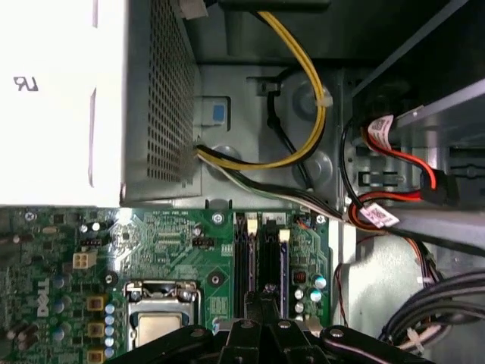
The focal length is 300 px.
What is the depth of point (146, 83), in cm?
9.0
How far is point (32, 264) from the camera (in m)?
0.211
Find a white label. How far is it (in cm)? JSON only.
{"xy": [380, 128], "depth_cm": 15.8}
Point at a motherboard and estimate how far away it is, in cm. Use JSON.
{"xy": [98, 282], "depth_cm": 21.1}
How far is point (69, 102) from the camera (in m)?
0.072
